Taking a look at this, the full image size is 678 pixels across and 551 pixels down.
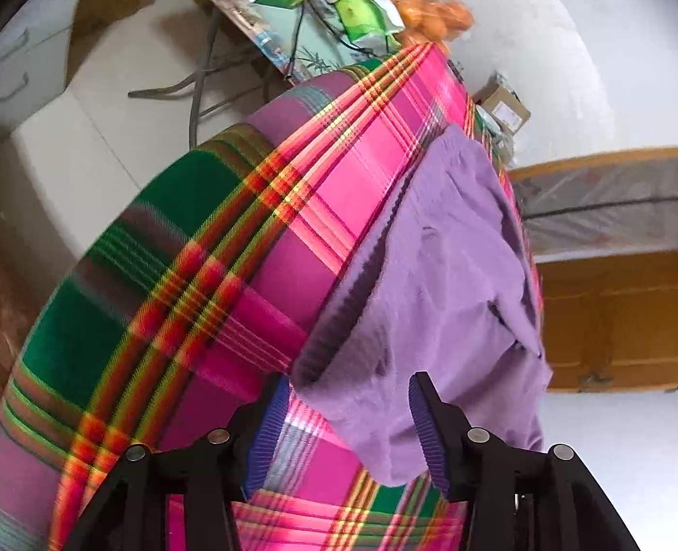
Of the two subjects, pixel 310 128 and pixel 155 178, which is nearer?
pixel 155 178

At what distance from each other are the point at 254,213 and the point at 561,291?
1954 millimetres

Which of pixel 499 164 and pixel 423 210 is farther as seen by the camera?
pixel 499 164

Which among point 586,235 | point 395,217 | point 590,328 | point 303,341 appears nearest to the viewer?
point 303,341

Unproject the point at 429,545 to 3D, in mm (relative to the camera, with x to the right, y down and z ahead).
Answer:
(89, 269, 193)

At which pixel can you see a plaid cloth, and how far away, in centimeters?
[186, 285], 10.1 centimeters

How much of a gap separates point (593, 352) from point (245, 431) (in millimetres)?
1625

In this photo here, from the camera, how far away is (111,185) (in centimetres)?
58.5

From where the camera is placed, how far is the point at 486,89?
101.0 centimetres

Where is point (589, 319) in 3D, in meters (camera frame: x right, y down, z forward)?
(1.372, 0.203, 1.175)

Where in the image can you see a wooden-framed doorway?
[641,270]

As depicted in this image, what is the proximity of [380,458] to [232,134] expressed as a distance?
0.185 meters

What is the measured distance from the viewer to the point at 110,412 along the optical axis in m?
0.072

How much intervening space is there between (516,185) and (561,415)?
1.370 m

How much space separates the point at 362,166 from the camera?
181 millimetres

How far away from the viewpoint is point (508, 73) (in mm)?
936

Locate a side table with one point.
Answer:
[277,36]

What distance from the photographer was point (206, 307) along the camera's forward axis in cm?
10.5

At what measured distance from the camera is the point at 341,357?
0.137m

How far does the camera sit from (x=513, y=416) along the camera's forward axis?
29.1 cm

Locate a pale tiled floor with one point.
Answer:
(90, 131)
